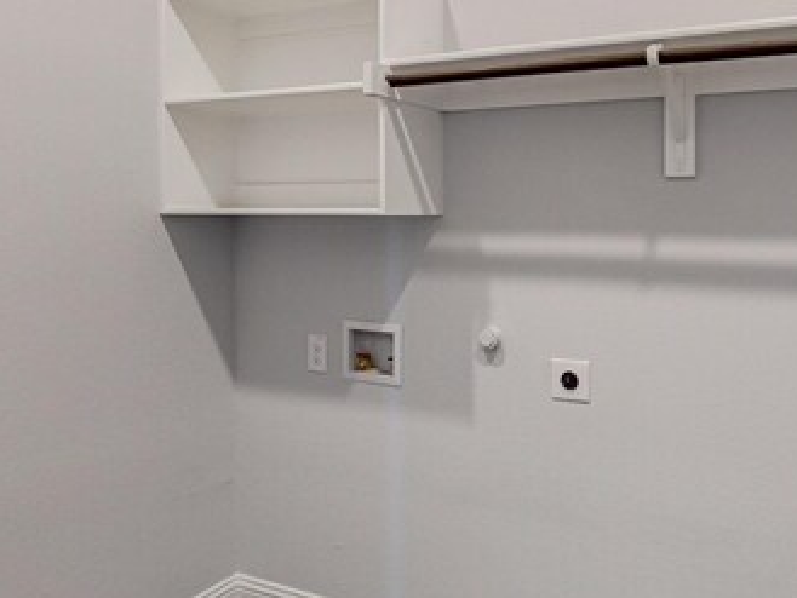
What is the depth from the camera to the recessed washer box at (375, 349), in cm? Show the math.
Opposite edges: (373, 322), (373, 383)
Physical size parallel to the image plane ≈ 18.0 cm
Size in pixels = 383 - 322 = 61 px
Focal length ≈ 780 px
Depth = focal length · physical size / size in pixels = 780 · 18.0 / 61 = 230.2 cm
